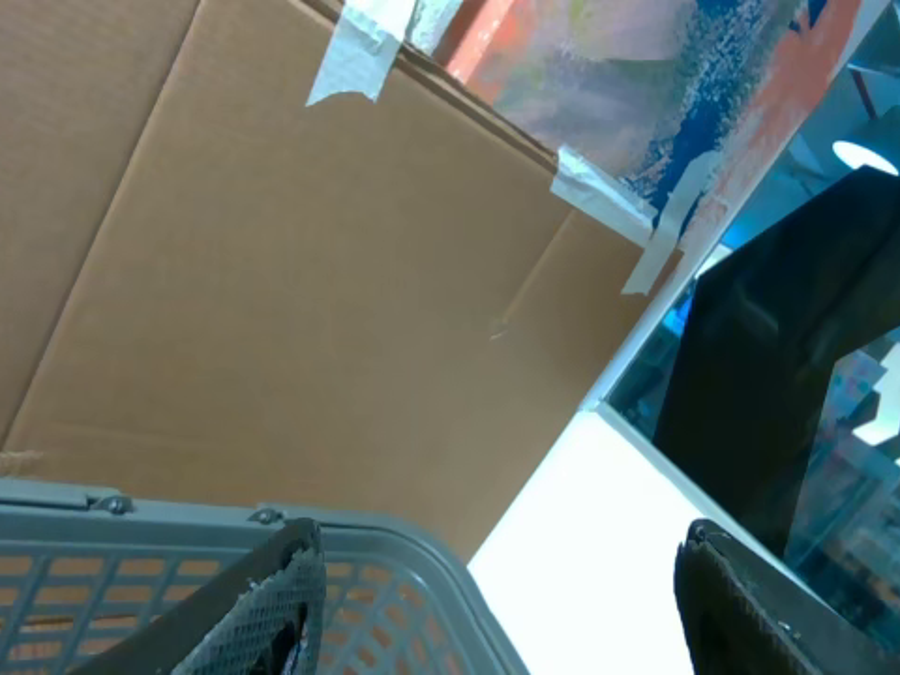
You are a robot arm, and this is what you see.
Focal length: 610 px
<question>Specify the displacement of the fingertips to the grey basket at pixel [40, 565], resolved along the gripper's left-right, up-down and forward-back axes. Measure in inches.</question>
<answer>left 10.5, down 7.9, forward 7.4</answer>
